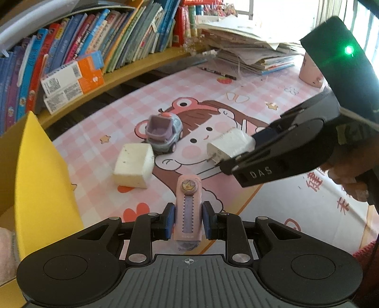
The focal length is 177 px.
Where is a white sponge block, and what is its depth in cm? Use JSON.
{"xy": [134, 165], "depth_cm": 20.7}
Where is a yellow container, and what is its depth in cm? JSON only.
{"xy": [40, 175], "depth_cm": 13.3}
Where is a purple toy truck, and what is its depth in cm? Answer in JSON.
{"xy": [164, 133], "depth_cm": 22.8}
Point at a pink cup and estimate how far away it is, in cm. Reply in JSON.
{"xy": [310, 73], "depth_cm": 38.4}
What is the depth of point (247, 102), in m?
0.332
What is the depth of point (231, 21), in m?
0.419
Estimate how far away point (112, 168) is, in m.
0.241
